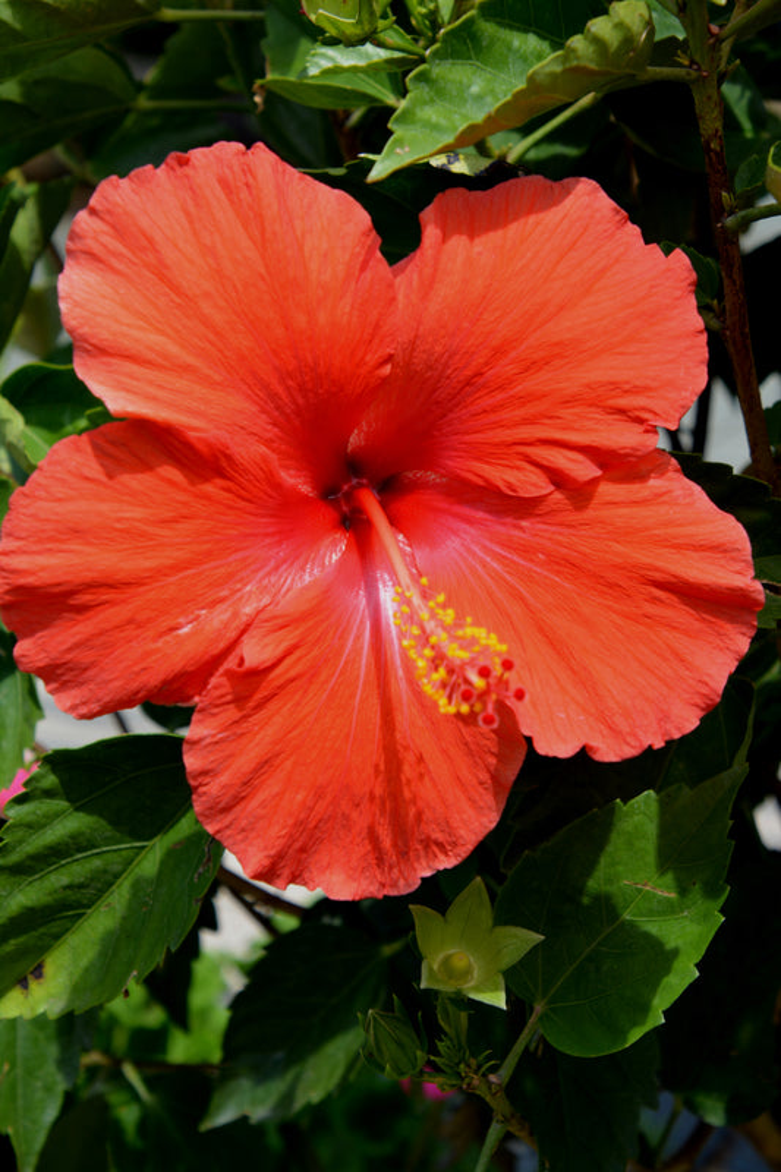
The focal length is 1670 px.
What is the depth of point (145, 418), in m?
0.275
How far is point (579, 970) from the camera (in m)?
0.312
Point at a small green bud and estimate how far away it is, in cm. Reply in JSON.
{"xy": [469, 947], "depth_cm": 29.3}
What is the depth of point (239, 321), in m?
0.279
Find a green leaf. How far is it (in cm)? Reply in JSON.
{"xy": [622, 913], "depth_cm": 30.8}
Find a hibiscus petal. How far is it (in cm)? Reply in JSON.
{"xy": [598, 599], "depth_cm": 28.4}
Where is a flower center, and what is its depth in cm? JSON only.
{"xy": [441, 638], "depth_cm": 28.7}
